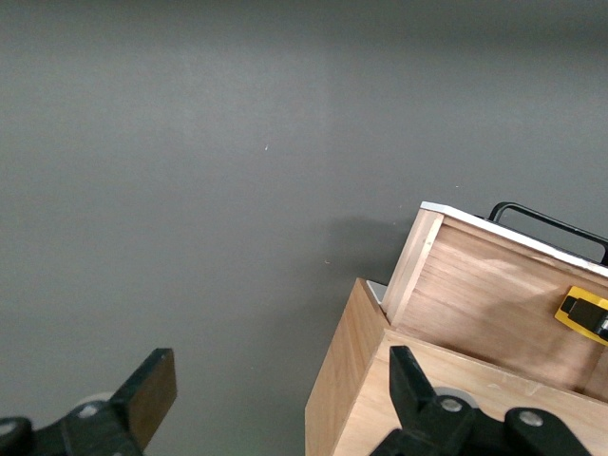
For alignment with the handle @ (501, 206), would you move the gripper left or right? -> For the handle @ (501, 206), it's right.
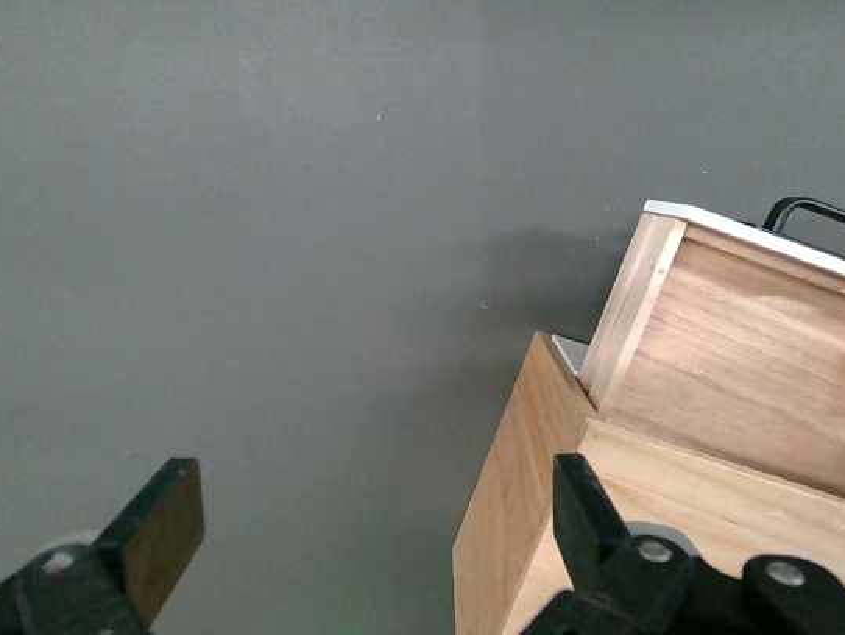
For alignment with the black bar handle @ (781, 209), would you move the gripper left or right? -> For the black bar handle @ (781, 209), it's right.
